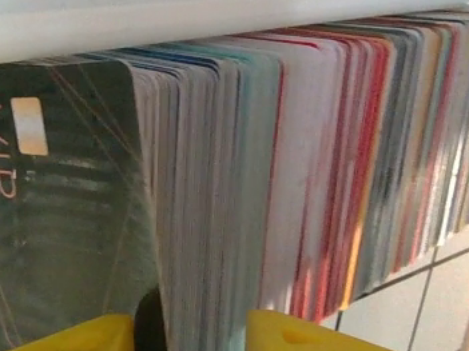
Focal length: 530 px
Q1. If only the left half of the picture were kept, would the dark card marked VIP at (30, 206) be cropped out?
A1. no

Q2. If the box drawn around the credit cards at (324, 166) is expanded until it covers the dark card marked VIP at (30, 206) too, which vertical edge of the box stays where it was, the left or right one?
A2. right

